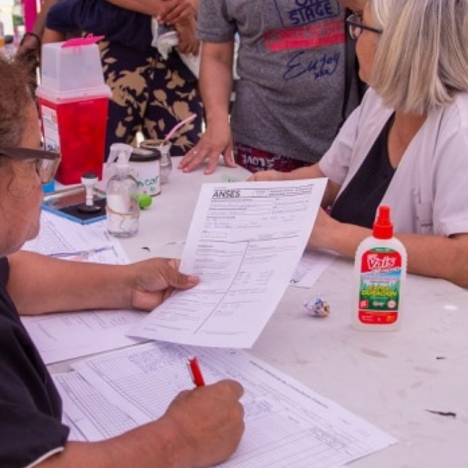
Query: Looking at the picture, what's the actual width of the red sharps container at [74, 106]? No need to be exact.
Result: 0.1 m
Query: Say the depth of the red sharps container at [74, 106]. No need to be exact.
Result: 2.1 m
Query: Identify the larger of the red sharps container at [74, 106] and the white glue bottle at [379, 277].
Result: the red sharps container
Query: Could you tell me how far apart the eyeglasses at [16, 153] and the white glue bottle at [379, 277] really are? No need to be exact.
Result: 0.5 m
